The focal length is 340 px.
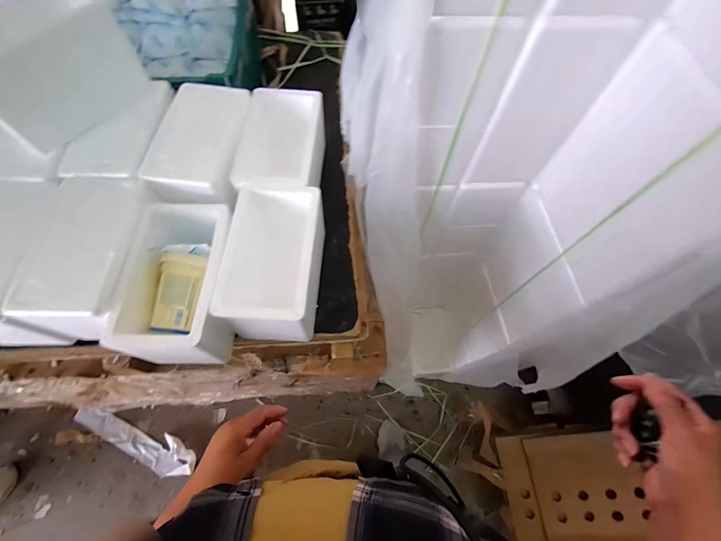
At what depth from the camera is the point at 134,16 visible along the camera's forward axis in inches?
33.75

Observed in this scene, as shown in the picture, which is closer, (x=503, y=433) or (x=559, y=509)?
(x=559, y=509)

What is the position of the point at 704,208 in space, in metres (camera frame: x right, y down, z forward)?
(0.381, -0.069, 0.376)

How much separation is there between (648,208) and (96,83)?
3.075 feet

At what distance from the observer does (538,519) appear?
1034 millimetres

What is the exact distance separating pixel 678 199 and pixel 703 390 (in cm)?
23.6

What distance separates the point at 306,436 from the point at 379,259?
92.0cm

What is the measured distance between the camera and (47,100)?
1.906 ft

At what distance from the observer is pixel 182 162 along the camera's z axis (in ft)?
2.261

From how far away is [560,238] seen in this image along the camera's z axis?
2.070 ft

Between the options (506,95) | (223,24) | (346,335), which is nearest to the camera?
(506,95)

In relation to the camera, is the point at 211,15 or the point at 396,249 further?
the point at 211,15

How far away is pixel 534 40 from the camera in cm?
43.8

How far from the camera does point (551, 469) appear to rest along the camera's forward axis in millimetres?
1059

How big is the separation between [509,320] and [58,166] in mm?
994

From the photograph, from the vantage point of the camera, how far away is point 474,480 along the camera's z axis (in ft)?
4.090

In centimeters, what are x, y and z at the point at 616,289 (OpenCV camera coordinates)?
(38.5, 2.8, 51.0)

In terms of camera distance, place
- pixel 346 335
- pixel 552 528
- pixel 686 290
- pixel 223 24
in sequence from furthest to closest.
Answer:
1. pixel 552 528
2. pixel 223 24
3. pixel 346 335
4. pixel 686 290

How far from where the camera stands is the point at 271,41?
1036 millimetres

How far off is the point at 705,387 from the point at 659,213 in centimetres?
22.0

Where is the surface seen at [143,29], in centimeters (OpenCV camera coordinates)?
(-55.5, -61.6, 86.8)

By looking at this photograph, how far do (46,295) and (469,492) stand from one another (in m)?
1.383

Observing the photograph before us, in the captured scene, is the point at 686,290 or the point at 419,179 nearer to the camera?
the point at 686,290
